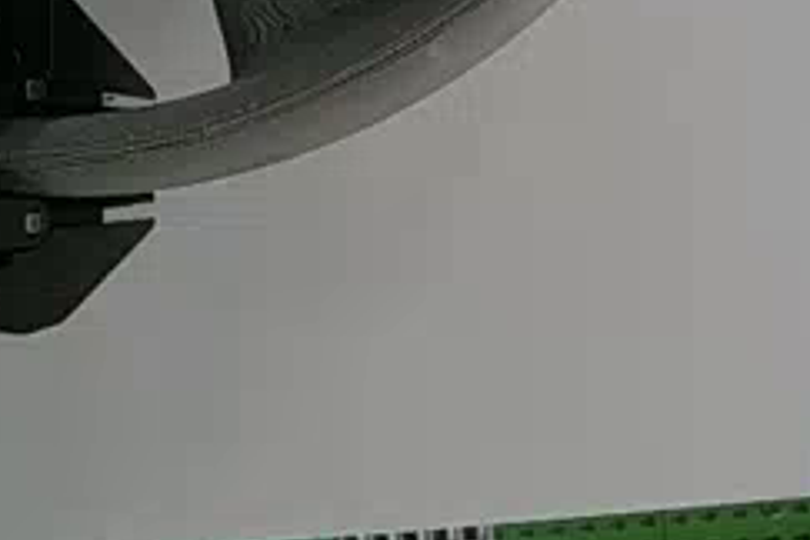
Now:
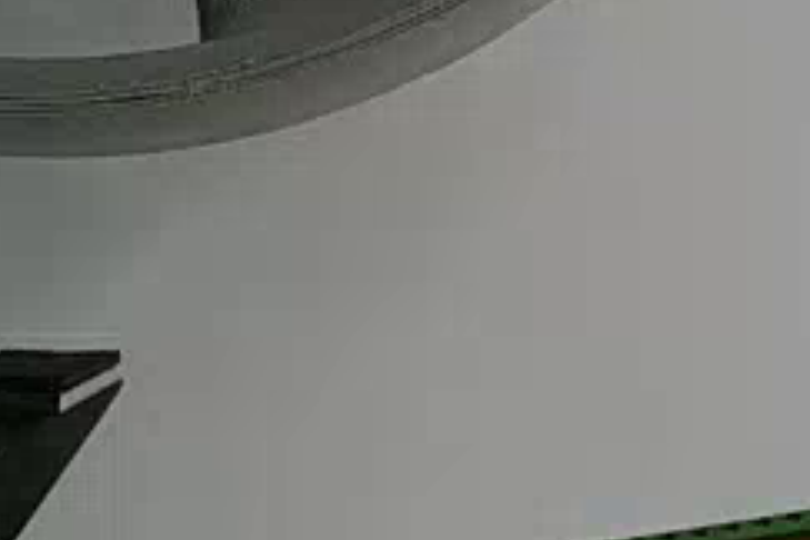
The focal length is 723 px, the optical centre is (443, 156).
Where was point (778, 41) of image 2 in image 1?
[673, 115]
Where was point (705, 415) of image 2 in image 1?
[593, 422]
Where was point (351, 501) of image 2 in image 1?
[292, 473]
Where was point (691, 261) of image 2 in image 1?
[589, 292]
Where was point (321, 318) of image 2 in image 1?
[278, 316]
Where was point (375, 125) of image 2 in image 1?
[334, 159]
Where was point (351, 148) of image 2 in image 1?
[313, 177]
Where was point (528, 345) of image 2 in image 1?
[449, 352]
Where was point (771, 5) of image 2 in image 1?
[669, 85]
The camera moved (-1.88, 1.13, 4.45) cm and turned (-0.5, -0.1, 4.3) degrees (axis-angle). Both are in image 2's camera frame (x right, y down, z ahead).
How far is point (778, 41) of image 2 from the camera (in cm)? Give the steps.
Match in image 1: (673, 115)
Lens distortion: small
With the camera's turn undone = (673, 115) rotated by (0.5, 0.1, -4.3) degrees = (671, 91)
Parallax in x = 671 - 778 = -107 px
Pixels from centre = 671 - 443 = 228 px
Depth = (focal length · move right - pixels from centre · move ahead) / parallax = (723 · (-1.88) - 228 · 4.45) / (-107) = (-1359.24 - 1014.6) / (-107) = -2373.84 / (-107) = 22.2 cm
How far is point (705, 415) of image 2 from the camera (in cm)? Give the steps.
Match in image 1: (593, 422)
Lens distortion: small
With the camera's turn undone = (593, 422) rotated by (0.5, 0.1, -4.3) degrees = (613, 403)
Parallax in x = 613 - 705 = -92 px
Pixels from centre = 613 - 443 = 170 px
Depth = (focal length · move right - pixels from centre · move ahead) / parallax = (723 · (-1.88) - 170 · 4.45) / (-92) = (-1359.24 - 756.5) / (-92) = -2115.74 / (-92) = 23.0 cm
